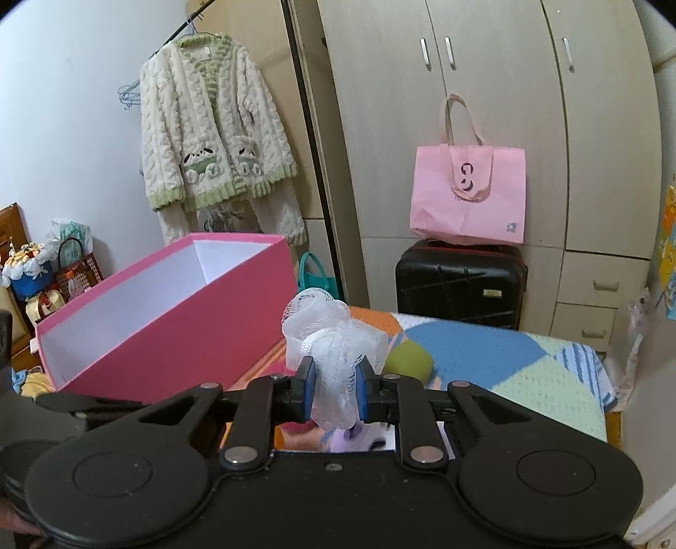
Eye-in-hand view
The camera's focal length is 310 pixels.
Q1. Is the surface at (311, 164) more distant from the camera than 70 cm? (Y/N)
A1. Y.

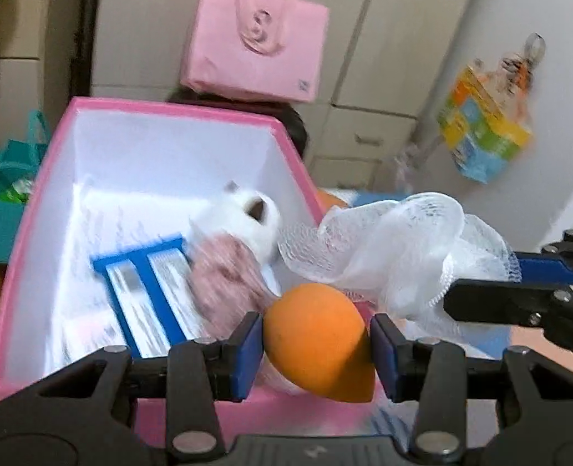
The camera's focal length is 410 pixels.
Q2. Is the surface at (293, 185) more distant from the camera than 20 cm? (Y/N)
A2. Y.

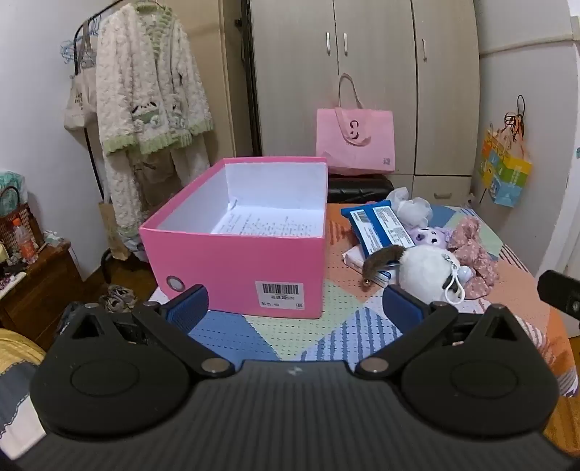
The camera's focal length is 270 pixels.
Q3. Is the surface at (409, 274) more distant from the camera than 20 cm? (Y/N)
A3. Y.

